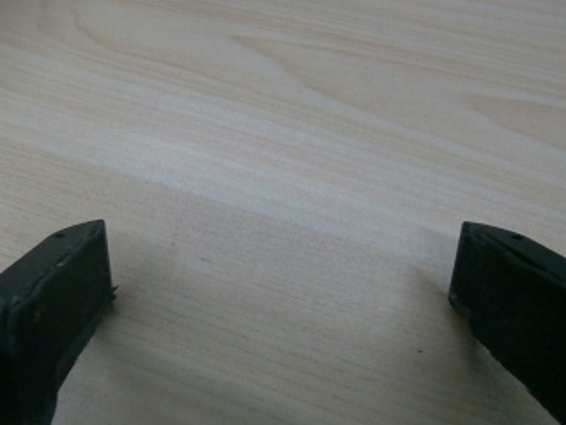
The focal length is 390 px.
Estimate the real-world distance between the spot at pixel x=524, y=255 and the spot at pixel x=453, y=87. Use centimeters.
11.4 cm
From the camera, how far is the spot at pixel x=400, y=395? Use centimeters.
11.1 cm
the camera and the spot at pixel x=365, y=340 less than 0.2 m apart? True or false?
true
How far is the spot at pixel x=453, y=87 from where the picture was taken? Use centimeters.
17.2 cm
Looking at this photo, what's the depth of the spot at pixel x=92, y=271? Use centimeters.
7.9 cm
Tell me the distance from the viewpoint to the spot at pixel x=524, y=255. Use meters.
0.080 m
